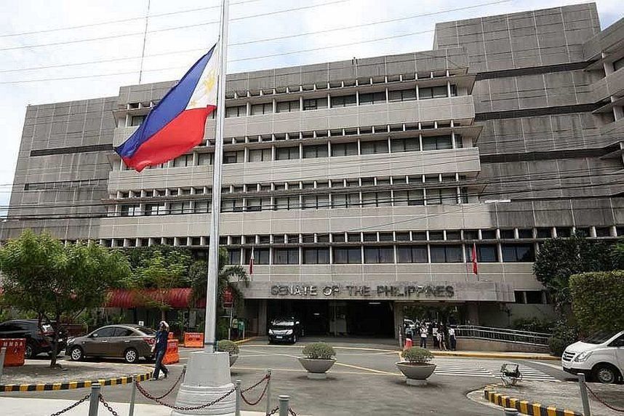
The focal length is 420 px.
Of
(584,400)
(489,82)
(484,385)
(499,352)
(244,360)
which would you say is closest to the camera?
(584,400)

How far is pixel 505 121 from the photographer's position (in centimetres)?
4006

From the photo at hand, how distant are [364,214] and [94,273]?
23.7 metres

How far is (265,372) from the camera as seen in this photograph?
51.0 ft

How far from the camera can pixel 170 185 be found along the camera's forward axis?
135ft

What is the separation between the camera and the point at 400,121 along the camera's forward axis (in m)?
38.1

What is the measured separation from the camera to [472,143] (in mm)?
37969

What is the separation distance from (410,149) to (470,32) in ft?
50.7

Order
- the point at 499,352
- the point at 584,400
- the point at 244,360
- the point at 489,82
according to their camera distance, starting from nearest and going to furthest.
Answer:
the point at 584,400, the point at 244,360, the point at 499,352, the point at 489,82

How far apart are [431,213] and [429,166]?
427 centimetres

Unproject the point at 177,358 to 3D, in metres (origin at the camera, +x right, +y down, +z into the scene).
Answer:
(-6.08, 6.81, 19.06)

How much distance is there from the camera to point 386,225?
117ft

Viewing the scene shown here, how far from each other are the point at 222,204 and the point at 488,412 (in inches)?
1317

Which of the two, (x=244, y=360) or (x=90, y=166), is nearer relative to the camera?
(x=244, y=360)

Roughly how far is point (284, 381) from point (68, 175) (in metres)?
43.5

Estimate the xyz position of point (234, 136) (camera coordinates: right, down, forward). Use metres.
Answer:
(-7.57, -7.00, 41.31)

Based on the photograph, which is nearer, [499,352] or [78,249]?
[78,249]

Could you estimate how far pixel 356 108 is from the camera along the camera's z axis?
39281 millimetres

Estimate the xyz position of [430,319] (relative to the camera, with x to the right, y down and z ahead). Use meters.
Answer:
(9.47, 8.89, 33.66)

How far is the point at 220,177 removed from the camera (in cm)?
924

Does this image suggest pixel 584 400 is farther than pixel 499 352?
No

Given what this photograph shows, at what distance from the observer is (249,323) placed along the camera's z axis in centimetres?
3600

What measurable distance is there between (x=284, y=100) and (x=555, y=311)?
97.9 feet
